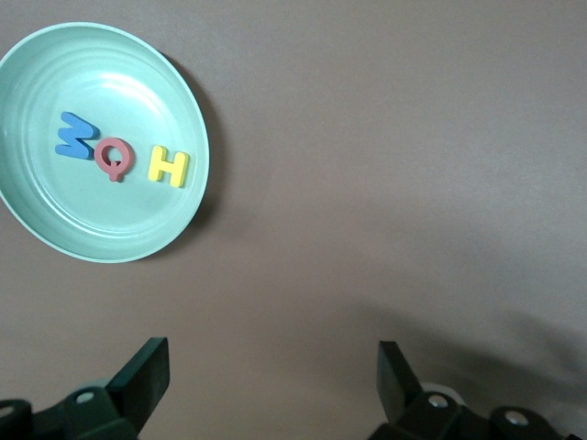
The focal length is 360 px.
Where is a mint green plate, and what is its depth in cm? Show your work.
Location: (93, 71)
Opposite edges: (104, 26), (104, 261)
Apparent span = 261 − 26 = 235 px
Real span ≈ 19.7 cm
Distance from the camera = focal length × real span ÷ apparent span = 360 × 19.7 ÷ 235 = 30.2 cm
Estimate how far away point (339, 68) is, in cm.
29.9
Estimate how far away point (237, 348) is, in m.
0.367
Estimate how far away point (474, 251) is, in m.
0.329
